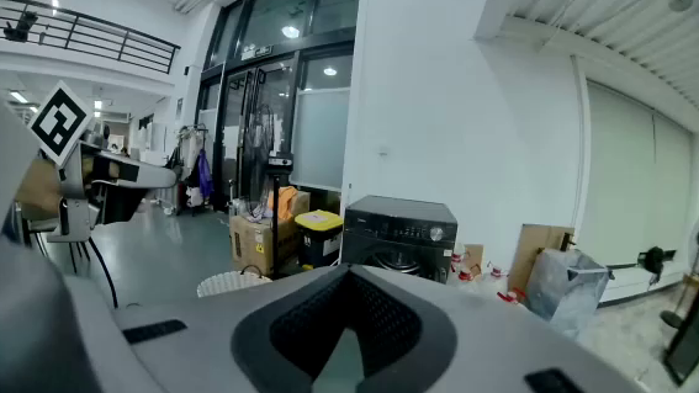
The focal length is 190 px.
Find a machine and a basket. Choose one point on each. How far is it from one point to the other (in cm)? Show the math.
Machine: pixel (398, 229), depth ≈ 89.5 cm
Basket: pixel (236, 285), depth ≈ 91.0 cm
Difference across the image ≈ 99.0 cm
Depth difference = 91.0 − 89.5 = 1.5 cm
Total distance = √(difference across the image² + depth difference²) = √(99.0² + 1.5²) = 99.0 cm
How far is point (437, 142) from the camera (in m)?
1.480
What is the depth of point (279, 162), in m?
1.207
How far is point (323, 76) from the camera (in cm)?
225.7
